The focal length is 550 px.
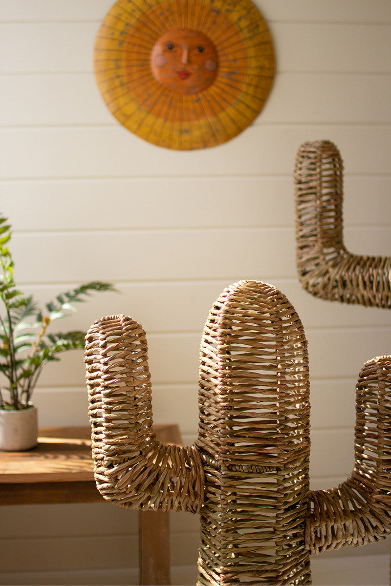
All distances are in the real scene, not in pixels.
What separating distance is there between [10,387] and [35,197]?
63cm

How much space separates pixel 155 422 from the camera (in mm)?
1756

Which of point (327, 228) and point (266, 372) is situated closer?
point (327, 228)

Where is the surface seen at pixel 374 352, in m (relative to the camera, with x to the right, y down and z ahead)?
(0.59, 0.20, 1.81)

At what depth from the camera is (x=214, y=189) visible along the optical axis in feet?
5.71

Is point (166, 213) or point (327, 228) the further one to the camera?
point (166, 213)

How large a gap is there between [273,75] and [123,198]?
23.9 inches

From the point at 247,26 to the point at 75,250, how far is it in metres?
0.87

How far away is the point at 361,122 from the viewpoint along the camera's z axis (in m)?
1.76

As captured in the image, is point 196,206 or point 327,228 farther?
point 196,206

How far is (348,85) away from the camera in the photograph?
5.72ft

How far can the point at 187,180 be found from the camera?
173cm

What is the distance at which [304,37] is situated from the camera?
1721mm

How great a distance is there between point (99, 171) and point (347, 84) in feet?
2.74

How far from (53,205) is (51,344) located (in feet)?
1.44

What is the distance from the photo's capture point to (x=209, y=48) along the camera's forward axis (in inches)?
65.7

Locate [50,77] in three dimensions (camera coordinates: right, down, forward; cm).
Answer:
(-45, -66, 168)

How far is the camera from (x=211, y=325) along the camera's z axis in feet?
1.79

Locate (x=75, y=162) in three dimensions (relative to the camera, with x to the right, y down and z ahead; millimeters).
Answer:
(-376, -408, 1710)

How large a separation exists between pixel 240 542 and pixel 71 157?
1.42m

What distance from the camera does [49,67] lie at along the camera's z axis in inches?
66.2
